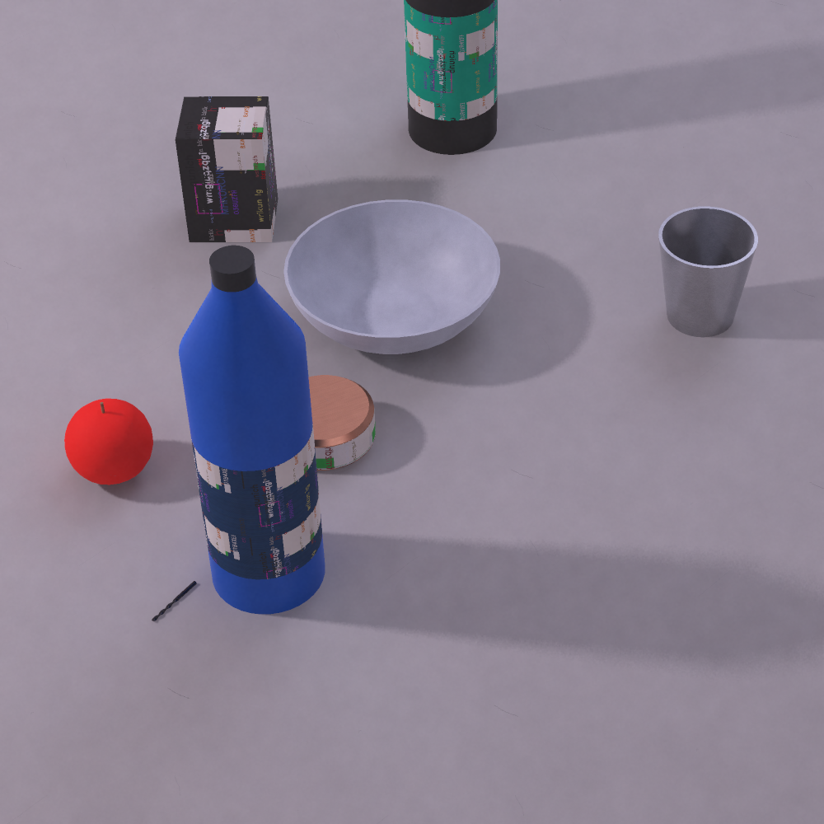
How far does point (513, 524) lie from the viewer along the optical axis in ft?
5.009

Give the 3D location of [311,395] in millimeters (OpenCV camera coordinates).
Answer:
(-82, -14, 1590)

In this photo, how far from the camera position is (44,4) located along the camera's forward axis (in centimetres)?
210.3

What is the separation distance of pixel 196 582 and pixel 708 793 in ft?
1.390

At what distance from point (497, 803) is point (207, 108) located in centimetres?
72.5

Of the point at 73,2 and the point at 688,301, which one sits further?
the point at 73,2

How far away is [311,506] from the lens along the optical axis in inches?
55.90

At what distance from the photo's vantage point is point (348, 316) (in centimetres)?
170.7

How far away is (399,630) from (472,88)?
2.009 ft

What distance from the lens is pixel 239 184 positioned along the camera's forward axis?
5.730 feet

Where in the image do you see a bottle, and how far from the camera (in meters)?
[253, 442], 1.340 meters

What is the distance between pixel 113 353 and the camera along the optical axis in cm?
168.6

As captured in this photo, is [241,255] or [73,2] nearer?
[241,255]

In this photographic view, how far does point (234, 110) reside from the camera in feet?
5.717

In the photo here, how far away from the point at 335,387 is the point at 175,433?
0.140 m

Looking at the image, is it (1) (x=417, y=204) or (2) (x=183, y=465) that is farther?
(1) (x=417, y=204)

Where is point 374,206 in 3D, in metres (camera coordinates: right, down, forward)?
(-0.034, -0.185, 1.739)

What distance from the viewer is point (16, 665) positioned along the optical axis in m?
1.437
